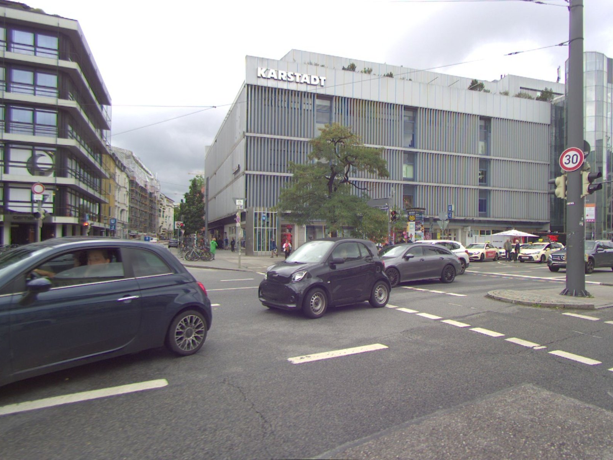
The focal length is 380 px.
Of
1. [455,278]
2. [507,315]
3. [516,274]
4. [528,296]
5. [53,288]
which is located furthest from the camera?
[516,274]

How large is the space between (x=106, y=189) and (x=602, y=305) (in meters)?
68.6

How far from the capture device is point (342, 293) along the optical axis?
7.75 meters

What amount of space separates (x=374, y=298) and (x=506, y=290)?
402 cm

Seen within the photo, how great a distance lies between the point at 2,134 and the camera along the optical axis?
34.9m

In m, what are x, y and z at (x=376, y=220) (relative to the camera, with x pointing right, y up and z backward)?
(4.69, 0.59, -25.14)

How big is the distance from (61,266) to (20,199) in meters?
39.6

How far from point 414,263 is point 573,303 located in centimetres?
530

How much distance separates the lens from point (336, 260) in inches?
299

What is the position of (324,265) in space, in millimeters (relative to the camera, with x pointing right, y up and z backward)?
(369, -689, -7637)

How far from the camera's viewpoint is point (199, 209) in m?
45.0

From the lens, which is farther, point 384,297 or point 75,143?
point 75,143

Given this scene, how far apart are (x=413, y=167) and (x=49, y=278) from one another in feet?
155

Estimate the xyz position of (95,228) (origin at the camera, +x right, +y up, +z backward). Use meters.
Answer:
(-31.14, 0.19, -56.81)

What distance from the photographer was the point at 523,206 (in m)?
51.4

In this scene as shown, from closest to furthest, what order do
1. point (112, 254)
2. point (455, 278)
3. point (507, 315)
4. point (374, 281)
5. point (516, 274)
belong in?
point (112, 254), point (507, 315), point (374, 281), point (455, 278), point (516, 274)

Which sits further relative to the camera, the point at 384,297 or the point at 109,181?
the point at 109,181

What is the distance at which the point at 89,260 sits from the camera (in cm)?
443

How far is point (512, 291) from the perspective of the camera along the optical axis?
32.2 ft

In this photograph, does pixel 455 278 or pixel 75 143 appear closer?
pixel 455 278

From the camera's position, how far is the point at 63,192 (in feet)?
124

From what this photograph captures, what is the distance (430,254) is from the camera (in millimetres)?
13481

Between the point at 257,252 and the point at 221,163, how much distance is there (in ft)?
78.0
